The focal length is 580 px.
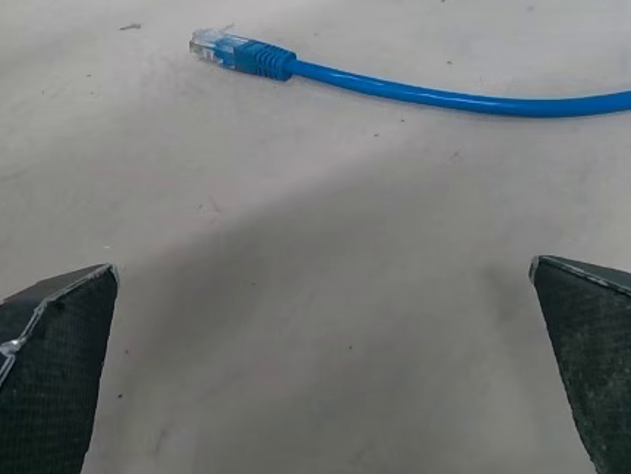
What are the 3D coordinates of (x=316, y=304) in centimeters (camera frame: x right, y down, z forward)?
(0.0, 1.4, 12.1)

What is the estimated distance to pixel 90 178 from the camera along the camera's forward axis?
6.03 inches

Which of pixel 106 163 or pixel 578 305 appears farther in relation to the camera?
pixel 106 163

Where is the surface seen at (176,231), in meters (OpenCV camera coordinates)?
(-0.033, -0.001, 0.137)

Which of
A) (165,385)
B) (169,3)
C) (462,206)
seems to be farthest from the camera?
(169,3)

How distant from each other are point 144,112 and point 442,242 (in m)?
0.10

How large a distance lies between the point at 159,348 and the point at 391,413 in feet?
0.15

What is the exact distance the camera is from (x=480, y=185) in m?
0.14

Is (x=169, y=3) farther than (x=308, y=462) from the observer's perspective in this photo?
Yes

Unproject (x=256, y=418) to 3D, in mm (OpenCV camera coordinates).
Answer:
(-11, 33, 104)

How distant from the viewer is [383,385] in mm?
108

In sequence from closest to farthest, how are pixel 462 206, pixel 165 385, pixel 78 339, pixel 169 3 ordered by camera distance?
pixel 78 339, pixel 165 385, pixel 462 206, pixel 169 3

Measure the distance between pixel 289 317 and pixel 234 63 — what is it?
4.11 inches

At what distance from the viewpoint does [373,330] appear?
116mm

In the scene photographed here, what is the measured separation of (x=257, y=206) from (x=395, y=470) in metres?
0.07

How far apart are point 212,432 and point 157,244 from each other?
50 millimetres

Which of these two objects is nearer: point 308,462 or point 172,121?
point 308,462

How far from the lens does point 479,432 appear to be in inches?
3.96

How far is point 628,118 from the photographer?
6.37 inches

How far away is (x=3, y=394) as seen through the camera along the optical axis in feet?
0.20

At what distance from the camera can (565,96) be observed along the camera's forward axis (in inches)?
6.71

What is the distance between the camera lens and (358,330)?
11.6 cm
